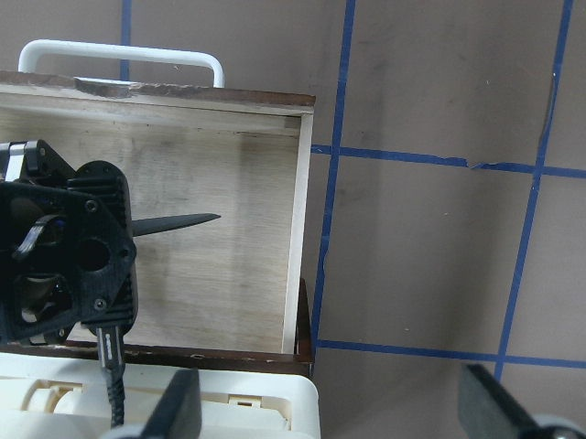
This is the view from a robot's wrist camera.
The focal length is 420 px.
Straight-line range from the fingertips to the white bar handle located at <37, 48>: 35 cm.
